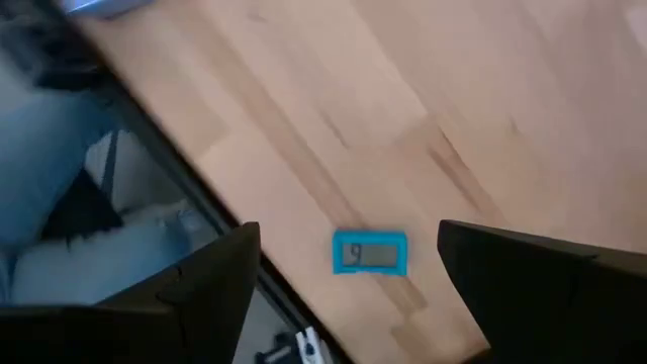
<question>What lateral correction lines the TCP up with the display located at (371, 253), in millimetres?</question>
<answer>31 mm right</answer>
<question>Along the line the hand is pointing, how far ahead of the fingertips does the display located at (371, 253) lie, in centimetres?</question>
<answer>around 14.4 cm</answer>
